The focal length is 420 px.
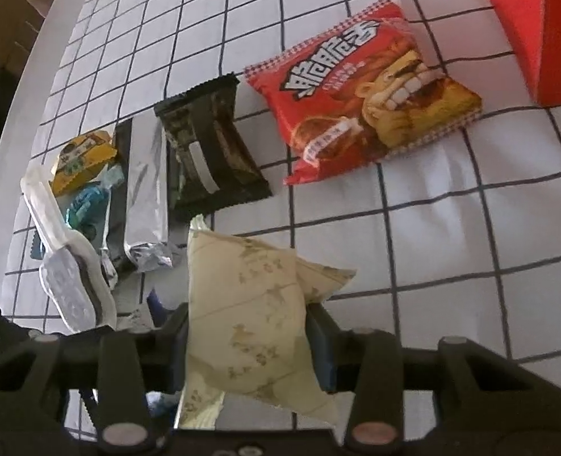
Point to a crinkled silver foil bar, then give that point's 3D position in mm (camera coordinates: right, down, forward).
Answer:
[147, 203], at (-74, -14, 228)

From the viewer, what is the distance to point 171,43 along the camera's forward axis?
0.313 metres

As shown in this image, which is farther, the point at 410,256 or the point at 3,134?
the point at 3,134

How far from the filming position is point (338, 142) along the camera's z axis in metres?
0.178

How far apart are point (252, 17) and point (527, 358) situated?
274 mm

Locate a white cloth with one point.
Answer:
[545, 254]

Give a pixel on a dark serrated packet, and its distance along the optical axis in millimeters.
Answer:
(213,151), 214 millimeters

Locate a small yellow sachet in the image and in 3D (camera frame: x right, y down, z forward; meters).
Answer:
(85, 163), at (-0.123, -0.041, 0.246)

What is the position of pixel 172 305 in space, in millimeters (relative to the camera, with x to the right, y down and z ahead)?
(-58, 43, 223)

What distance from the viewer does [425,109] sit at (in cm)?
17.1

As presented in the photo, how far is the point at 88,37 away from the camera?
388 mm

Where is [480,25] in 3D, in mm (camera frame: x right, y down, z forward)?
(116, -113, 202)

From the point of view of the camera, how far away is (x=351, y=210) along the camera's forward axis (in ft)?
0.653

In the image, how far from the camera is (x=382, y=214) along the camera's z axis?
192 millimetres

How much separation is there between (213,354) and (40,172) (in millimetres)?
195

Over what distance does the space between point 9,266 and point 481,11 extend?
0.397m

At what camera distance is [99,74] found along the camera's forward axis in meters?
0.344

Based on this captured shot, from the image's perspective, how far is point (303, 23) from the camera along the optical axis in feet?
0.842

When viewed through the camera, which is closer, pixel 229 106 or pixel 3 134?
pixel 229 106

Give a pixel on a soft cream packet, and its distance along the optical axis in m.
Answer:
[255,316], 0.124 m

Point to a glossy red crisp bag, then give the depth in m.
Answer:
[366,100], 0.179 m

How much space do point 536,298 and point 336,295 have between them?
89mm
